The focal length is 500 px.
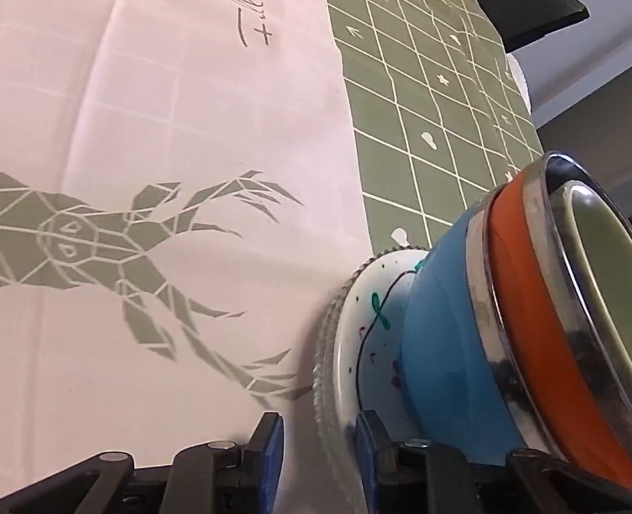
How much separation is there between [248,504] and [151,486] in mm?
22

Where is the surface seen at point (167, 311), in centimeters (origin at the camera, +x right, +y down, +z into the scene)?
(-5.5, 1.9, 17.7)

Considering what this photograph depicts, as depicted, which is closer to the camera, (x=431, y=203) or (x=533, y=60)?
(x=431, y=203)

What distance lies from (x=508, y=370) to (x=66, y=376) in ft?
0.45

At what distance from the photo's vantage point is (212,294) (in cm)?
19.2

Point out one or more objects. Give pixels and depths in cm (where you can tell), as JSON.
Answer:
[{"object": "white deer-print runner", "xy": [58, 161], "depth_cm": 17.6}, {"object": "ribbed glass plate", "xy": [324, 341]}, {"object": "white painted plate", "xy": [364, 321]}]

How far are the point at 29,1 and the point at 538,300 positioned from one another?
263mm

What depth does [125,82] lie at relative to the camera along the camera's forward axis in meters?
0.21

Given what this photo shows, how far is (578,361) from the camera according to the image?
0.11 meters

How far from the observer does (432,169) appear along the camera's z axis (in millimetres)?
333

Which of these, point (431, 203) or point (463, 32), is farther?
point (463, 32)

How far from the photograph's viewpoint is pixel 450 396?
0.484 feet

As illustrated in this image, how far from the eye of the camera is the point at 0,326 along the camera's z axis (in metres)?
0.14

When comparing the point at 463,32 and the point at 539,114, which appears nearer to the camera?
the point at 463,32

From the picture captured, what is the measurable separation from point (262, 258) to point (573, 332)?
135 millimetres

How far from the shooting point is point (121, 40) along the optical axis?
0.22 meters

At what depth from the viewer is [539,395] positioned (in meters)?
0.12

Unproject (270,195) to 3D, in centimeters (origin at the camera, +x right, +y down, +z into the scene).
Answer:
(-2.1, -2.9, 23.4)
